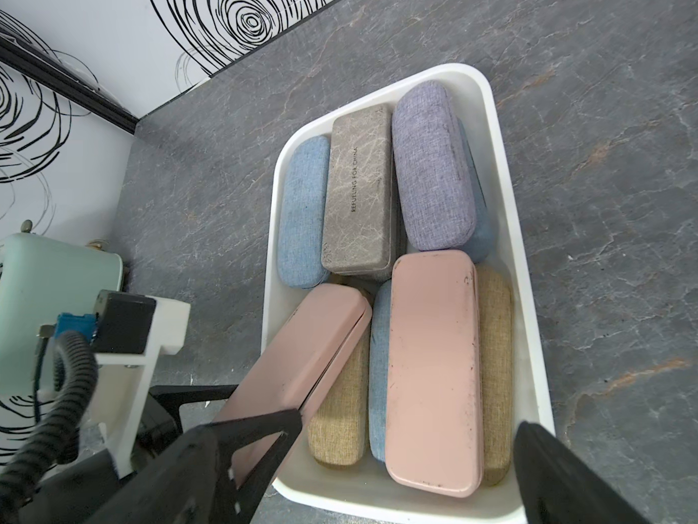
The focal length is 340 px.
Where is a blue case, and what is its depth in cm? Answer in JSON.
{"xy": [301, 269], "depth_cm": 34.0}
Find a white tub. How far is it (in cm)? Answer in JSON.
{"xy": [359, 491], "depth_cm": 27.7}
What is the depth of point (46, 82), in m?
0.708
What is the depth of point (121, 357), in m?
0.185
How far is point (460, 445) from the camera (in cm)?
23.2
